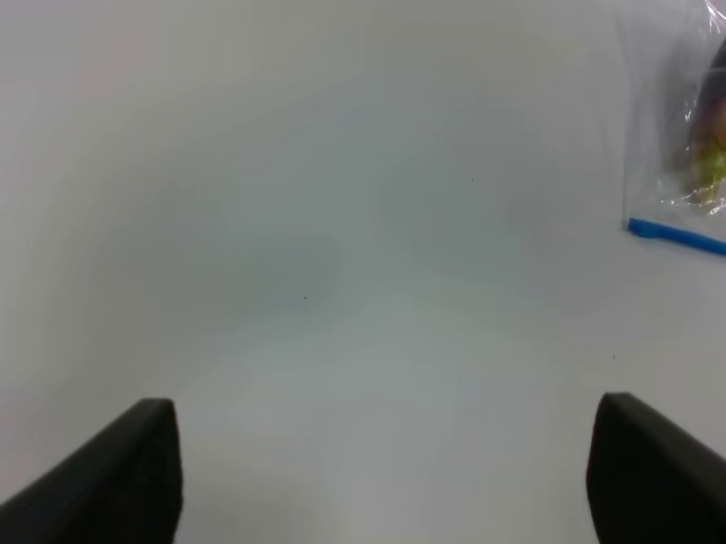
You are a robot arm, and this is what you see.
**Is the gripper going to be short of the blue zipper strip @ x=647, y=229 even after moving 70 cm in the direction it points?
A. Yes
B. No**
B

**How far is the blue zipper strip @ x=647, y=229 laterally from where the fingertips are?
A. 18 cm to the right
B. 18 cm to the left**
A

